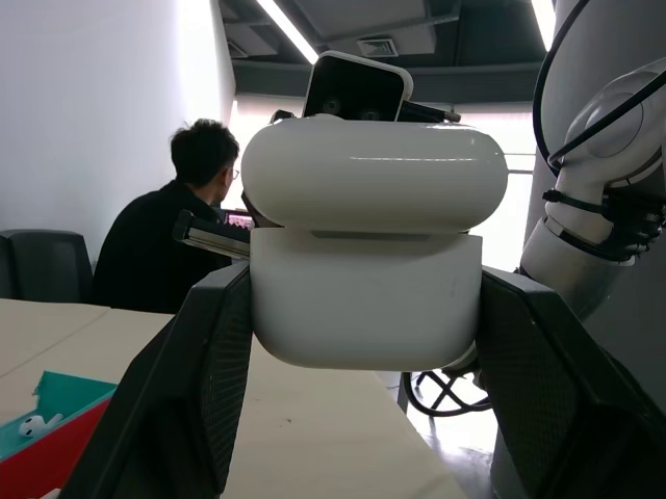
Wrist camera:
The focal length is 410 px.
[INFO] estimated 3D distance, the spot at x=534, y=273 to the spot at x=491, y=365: 25.8 cm.
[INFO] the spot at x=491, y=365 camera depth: 8.7 cm.
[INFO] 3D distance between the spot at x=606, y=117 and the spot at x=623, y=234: 7.7 cm.
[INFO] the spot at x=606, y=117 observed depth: 25.9 cm.
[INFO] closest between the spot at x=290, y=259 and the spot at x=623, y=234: The spot at x=290, y=259.
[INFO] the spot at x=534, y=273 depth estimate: 31.4 cm.
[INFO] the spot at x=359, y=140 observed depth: 7.5 cm.
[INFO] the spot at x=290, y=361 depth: 9.0 cm.
